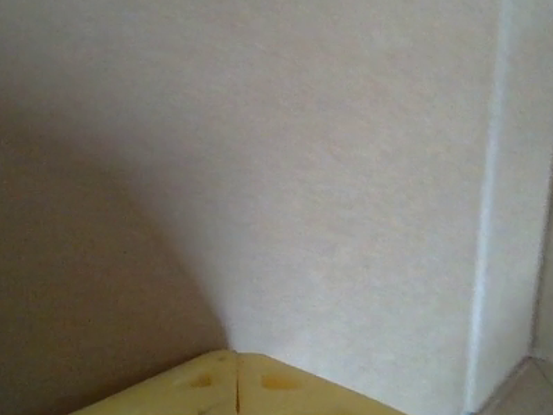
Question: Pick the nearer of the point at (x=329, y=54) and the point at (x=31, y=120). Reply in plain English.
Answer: I'd say the point at (x=31, y=120).

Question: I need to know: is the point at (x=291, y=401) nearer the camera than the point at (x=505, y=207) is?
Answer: Yes

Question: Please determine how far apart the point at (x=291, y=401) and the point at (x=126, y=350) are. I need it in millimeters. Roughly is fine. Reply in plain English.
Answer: They're about 26 mm apart.

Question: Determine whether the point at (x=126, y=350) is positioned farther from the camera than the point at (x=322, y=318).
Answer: No

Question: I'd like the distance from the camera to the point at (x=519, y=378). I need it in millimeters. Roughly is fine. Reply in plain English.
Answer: 220 mm or so.

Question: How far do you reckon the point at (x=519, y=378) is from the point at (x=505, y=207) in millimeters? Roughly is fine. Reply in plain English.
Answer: Straight line: 83 mm.

